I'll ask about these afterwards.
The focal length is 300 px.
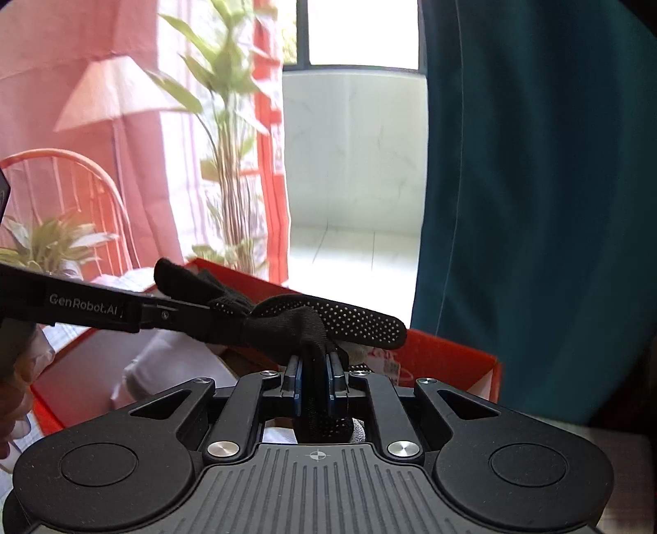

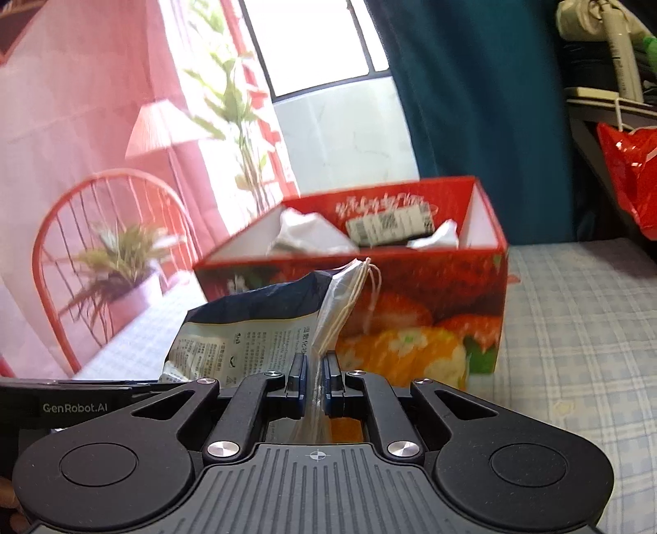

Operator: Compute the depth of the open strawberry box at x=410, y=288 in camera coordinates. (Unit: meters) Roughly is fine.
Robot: About 0.23 metres
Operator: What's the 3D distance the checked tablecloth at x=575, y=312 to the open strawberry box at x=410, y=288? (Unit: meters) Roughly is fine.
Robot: About 0.23 metres
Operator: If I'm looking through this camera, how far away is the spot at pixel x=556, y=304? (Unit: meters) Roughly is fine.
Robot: About 0.28 metres
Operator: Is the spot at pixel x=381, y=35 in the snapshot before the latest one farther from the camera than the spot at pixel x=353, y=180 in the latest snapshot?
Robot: Nope
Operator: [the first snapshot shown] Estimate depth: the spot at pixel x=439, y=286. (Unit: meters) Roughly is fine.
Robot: About 0.29 metres
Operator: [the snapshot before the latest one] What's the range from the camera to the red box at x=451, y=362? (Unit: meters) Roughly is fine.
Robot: About 0.20 metres
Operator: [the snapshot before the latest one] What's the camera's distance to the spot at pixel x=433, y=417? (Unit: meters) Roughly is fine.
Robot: About 0.07 metres
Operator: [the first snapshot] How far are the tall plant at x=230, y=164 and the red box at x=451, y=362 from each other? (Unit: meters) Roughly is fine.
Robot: About 0.68 metres
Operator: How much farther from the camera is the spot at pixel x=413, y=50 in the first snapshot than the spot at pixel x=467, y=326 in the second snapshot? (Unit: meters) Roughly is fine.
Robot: 1.11 metres
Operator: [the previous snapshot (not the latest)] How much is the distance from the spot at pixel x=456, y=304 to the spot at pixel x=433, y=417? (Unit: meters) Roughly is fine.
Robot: About 0.25 metres
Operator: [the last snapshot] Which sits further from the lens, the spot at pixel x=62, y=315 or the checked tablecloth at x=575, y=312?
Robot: The spot at pixel x=62, y=315
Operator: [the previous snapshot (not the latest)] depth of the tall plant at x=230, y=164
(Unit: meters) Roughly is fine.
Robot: About 0.69 metres
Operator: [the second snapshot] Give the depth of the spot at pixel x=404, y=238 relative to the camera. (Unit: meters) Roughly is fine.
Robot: About 0.43 metres
